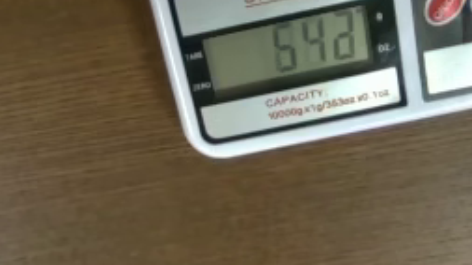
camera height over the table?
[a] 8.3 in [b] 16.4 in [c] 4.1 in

a

